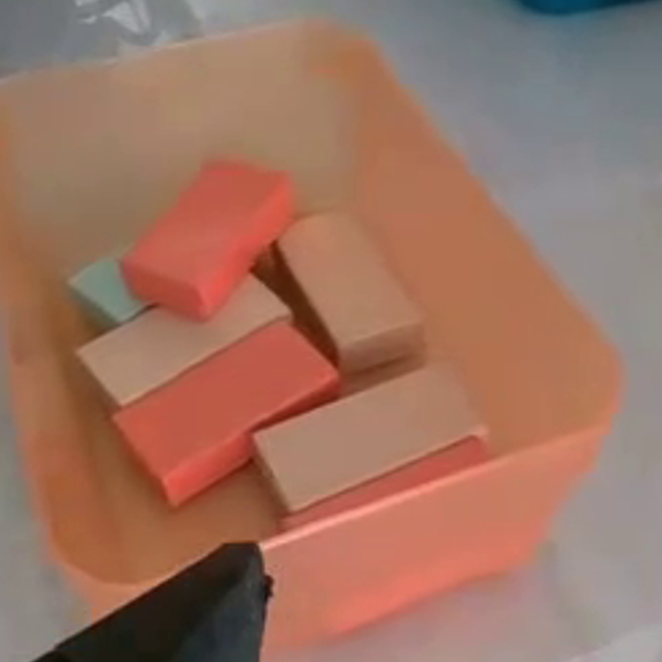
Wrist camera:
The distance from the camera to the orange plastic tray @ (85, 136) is 27 centimetres.
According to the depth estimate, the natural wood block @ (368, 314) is 27 centimetres from the camera.
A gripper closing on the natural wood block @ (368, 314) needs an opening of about 3 centimetres.
